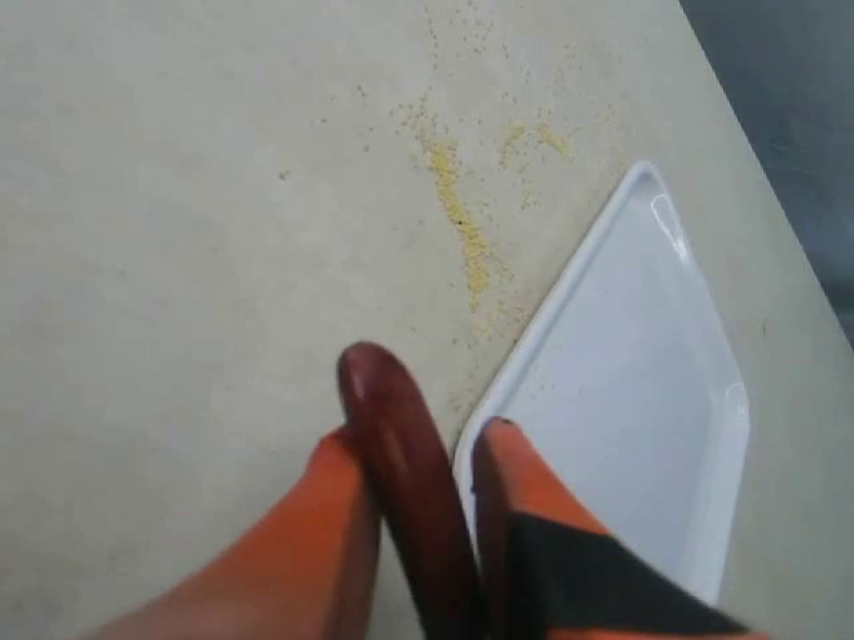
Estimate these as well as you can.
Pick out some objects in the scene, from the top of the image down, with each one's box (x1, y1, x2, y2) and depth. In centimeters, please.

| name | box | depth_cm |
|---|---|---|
| yellow crumbs | [538, 123, 568, 157] | 30.2 |
| yellow crumbs | [499, 124, 527, 168] | 28.2 |
| yellow crumbs | [422, 137, 491, 311] | 23.9 |
| white tray | [454, 163, 750, 603] | 31.8 |

